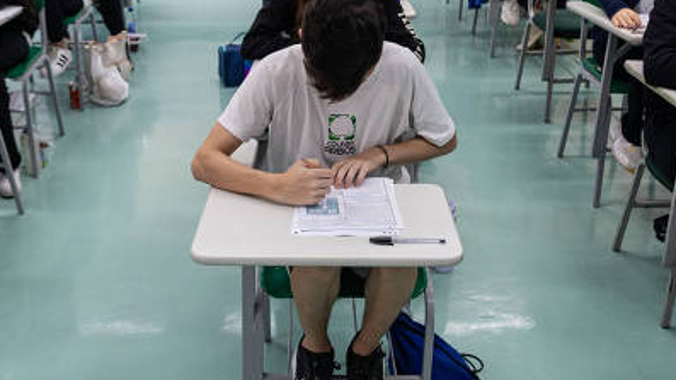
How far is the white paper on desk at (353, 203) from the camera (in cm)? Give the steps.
Endpoints: (292, 217), (400, 216)
Real size ≈ 22.8 cm
Apparent size = √((400 − 292)² + (217 − 216)²) = 108 px
Focal length ≈ 870 px
Depth = focal length × real size ÷ apparent size = 870 × 22.8 ÷ 108 = 183.7 cm
